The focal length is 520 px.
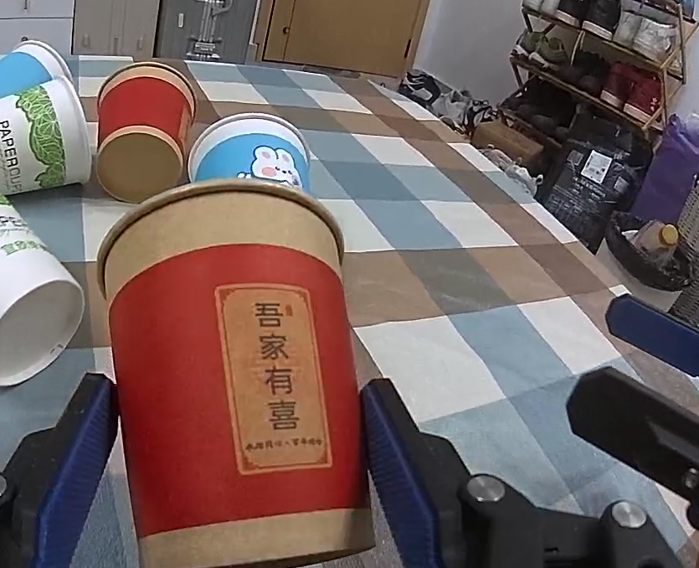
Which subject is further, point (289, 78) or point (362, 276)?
point (289, 78)

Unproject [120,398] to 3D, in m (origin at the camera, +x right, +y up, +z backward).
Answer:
(-0.054, -0.028, -0.113)

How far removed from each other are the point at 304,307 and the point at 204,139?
20.2 cm

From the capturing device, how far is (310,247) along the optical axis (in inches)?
4.95

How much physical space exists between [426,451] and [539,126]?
2.001 meters

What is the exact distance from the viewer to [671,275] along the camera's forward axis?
0.964 m

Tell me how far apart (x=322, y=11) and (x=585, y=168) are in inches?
62.14

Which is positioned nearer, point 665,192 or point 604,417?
point 604,417

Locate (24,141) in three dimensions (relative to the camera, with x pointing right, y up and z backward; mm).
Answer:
(-184, 83, -246)

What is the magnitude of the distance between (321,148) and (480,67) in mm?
2399

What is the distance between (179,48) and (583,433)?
1869 mm

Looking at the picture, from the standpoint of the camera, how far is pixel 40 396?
0.180m

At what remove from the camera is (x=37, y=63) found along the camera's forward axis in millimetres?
302

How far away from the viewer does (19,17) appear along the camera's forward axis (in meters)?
1.297

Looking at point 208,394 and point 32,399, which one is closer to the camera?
point 208,394

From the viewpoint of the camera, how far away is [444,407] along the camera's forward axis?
24.9 cm

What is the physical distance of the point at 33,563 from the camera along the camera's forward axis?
58 millimetres

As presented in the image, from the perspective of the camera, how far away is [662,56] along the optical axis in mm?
1407

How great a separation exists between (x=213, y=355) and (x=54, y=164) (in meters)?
0.231

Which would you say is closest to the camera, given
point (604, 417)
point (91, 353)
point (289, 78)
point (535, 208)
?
point (604, 417)

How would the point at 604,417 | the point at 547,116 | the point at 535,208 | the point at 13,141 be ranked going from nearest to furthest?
the point at 604,417
the point at 13,141
the point at 535,208
the point at 547,116

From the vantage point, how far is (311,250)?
12.6cm

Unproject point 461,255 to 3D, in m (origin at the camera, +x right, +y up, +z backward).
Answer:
(0.082, 0.020, -0.368)
